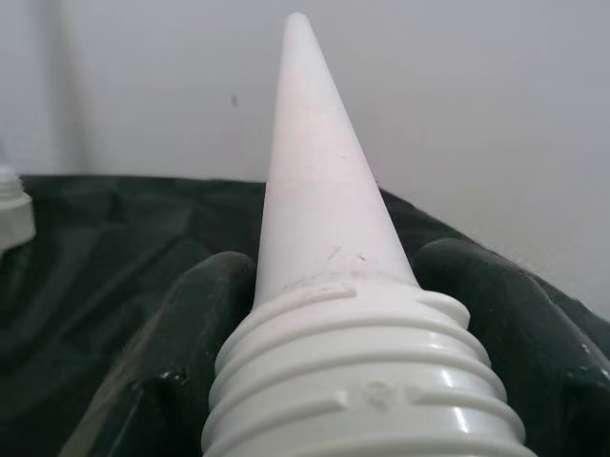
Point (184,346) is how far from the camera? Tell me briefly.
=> From the viewpoint of this photo, point (184,346) is 6.0 centimetres away.
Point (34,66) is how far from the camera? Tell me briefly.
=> From the viewpoint of this photo, point (34,66) is 44.1 centimetres away.
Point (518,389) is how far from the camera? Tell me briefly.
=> From the viewpoint of this photo, point (518,389) is 6.1 centimetres away.
